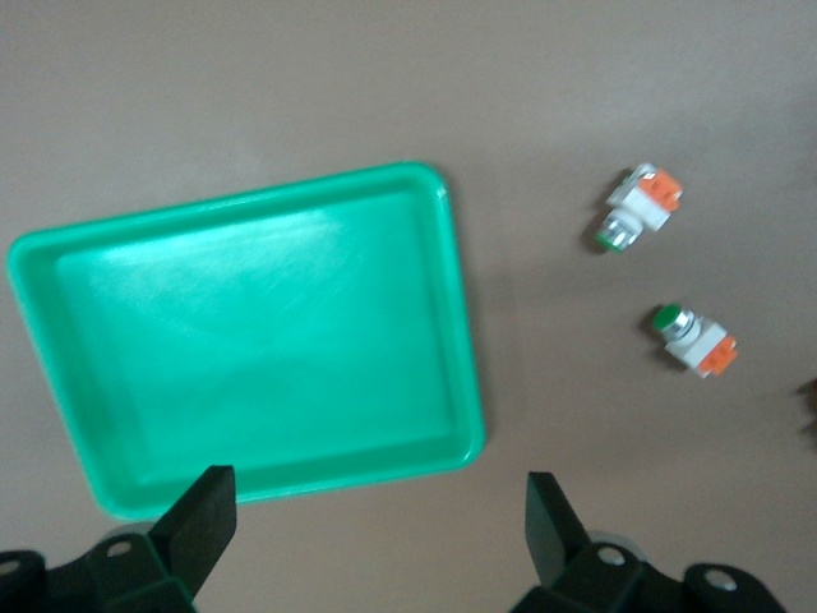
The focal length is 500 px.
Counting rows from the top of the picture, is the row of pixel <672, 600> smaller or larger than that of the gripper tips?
Larger

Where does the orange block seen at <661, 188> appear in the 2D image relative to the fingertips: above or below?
Above

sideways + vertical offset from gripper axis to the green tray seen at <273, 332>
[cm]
10.5 centimetres left, then 2.4 centimetres up

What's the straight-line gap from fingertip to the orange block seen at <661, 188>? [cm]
About 31.3 centimetres

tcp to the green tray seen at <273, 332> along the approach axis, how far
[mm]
About 247 millimetres

